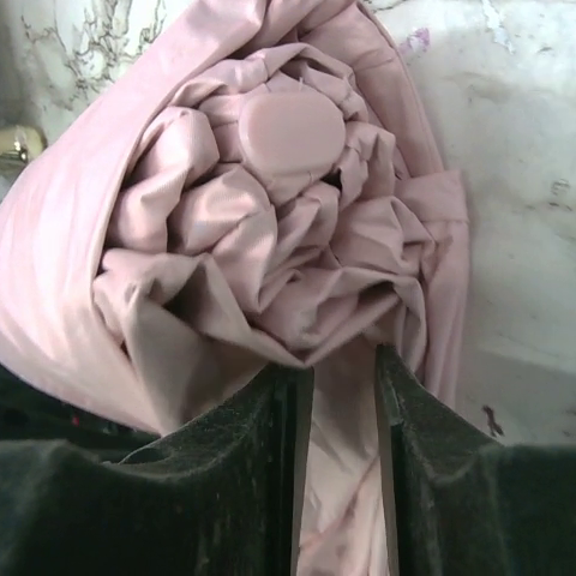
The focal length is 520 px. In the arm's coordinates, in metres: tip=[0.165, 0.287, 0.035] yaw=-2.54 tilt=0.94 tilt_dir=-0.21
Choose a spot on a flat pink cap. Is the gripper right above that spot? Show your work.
Flat pink cap: pixel (291, 125)
Where the gripper would land: (342, 357)
Error right in the image ≈ 0.009 m (measured in the arm's xy plane; from this camera angle, the point appears left of the landing spot)
Error up in the image ≈ 0.063 m
Image right, in the arm's axes = (cos(yaw), sin(yaw)) = (cos(-2.54), sin(-2.54)) = (-0.824, -0.566)
Image up, in the arm's axes = (-sin(yaw), cos(yaw)) = (0.566, -0.824)
Move = error right · image right + error up · image up = 0.009 · (-0.824, -0.566) + 0.063 · (0.566, -0.824) = (0.028, -0.057) m
Goal = tip + move = (0.165, 0.287) + (0.028, -0.057) = (0.193, 0.230) m
Length of the move = √(0.028² + (-0.057)²) = 0.064 m
Lined up (within 0.02 m)? 0.064 ≥ 0.02, so no
